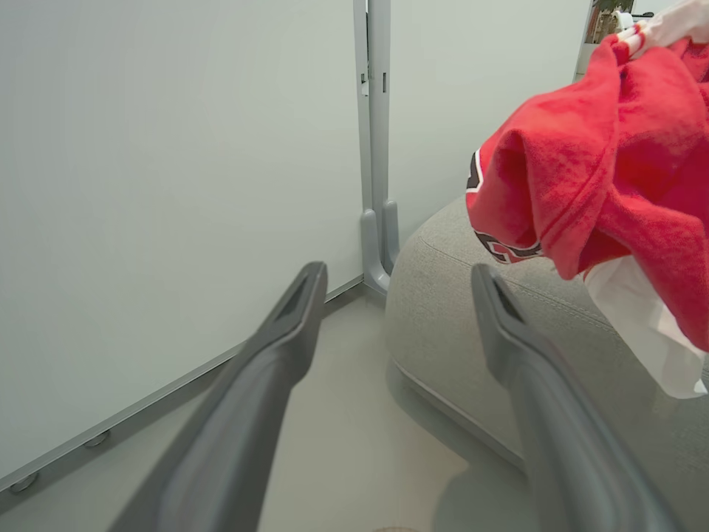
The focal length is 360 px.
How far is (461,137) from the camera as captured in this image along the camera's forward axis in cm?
90.2

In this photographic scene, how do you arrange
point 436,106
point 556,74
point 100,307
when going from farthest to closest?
point 556,74 → point 436,106 → point 100,307

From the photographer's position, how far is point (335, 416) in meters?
0.64

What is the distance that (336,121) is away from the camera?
640mm

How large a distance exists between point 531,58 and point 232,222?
0.97 metres

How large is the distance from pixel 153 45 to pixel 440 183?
26.90 inches

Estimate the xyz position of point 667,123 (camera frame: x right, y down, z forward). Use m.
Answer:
(0.121, -0.055, 0.123)

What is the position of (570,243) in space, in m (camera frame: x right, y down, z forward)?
(0.080, -0.008, 0.125)

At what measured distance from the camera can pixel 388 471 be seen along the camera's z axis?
1.812ft

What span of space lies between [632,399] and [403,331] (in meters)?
0.29

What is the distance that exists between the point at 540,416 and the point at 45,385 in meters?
0.63

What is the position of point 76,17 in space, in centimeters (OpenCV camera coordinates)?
(-28.9, -25.8, 37.1)

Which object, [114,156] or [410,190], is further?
[410,190]

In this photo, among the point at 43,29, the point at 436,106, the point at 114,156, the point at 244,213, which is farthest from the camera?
the point at 436,106

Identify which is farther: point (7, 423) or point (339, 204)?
point (339, 204)

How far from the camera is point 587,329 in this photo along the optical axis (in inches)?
13.37

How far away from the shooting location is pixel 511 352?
0.08m

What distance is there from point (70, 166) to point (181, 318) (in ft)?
0.86

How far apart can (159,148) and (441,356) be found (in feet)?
1.51

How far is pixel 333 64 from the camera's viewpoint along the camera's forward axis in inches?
23.21

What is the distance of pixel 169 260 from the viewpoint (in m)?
0.54

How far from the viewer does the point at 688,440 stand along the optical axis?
0.28 m

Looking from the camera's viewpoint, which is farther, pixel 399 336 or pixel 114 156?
pixel 399 336
